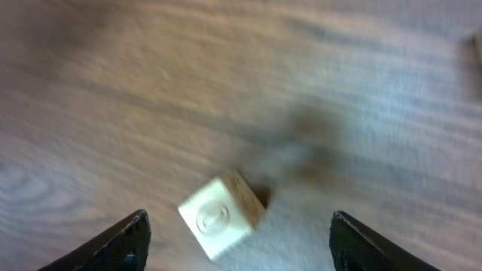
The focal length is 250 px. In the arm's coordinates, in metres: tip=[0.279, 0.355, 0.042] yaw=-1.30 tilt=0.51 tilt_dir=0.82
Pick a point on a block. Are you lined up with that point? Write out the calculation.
Block: at (221, 211)
Where the gripper would land: (263, 194)
Gap right in the image ≈ -0.014 m
Gap up in the image ≈ -0.002 m
Image right, in the arm's axes = (cos(yaw), sin(yaw)) = (cos(-1.30), sin(-1.30)) = (0.267, -0.964)
Image up, in the arm's axes = (-sin(yaw), cos(yaw)) = (0.964, 0.267)
Move = gap right × image right + gap up × image up = -0.014 × (0.267, -0.964) + (-0.002) × (0.964, 0.267) = (-0.006, 0.013) m
Goal = tip + move = (0.279, 0.355) + (-0.006, 0.013) = (0.273, 0.368) m
Length of the move = √((-0.006)² + 0.013²) = 0.014 m
Lined up (within 0.02 m)? 0.014 < 0.02, so yes
